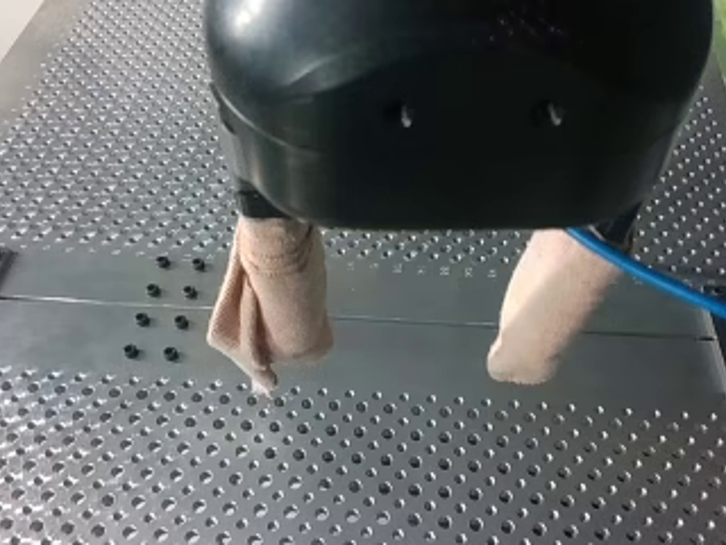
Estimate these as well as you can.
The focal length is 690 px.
A string stretched from the point at column 439, row 269 to the point at column 597, row 382 would measure 15.7 centimetres.
From where the picture was taken, the point at column 597, row 382 is about 50.5 centimetres away.
Straight-line distance, the point at column 720, row 321 to the point at column 525, row 457: 20.3 centimetres.
Seen from the camera, of the point at column 439, row 269 and the point at column 525, row 457 the further one is the point at column 439, row 269.
The distance between the lens and the point at column 266, row 455 is 47.1 centimetres.
The estimated depth of the point at column 695, row 471 from the camera is 45.9 centimetres.
